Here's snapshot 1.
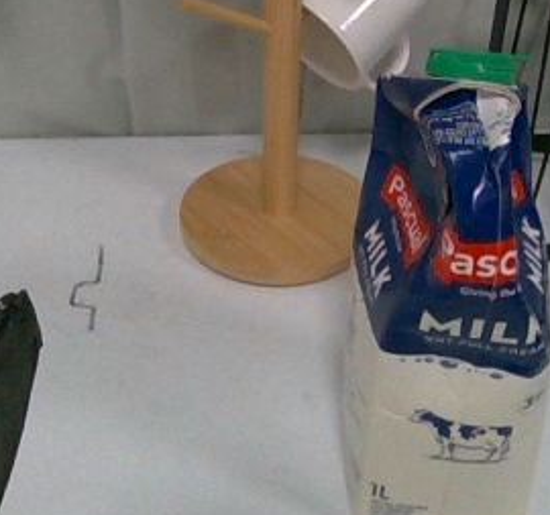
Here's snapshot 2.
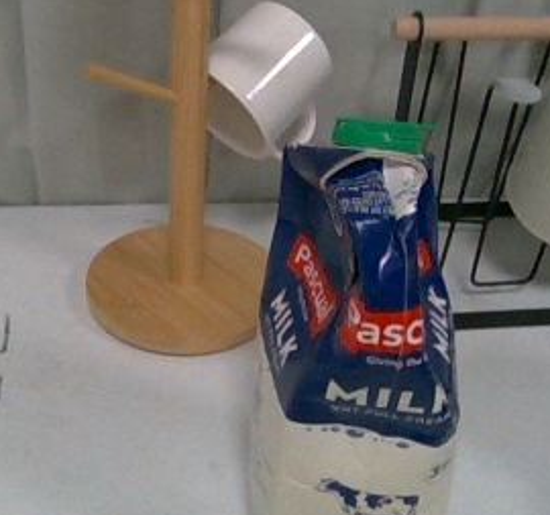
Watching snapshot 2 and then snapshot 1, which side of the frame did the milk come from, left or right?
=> Left.
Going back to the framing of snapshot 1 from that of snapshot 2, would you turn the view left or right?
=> Left.
